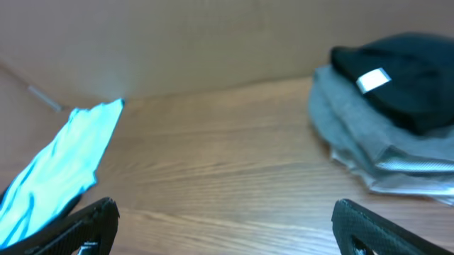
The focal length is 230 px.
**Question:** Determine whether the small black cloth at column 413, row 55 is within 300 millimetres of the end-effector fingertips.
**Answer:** no

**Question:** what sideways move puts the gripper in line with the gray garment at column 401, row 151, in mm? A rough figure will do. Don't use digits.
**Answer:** right two hundred twenty-seven millimetres

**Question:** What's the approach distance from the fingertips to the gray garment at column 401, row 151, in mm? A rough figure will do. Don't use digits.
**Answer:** one hundred eighty-five millimetres

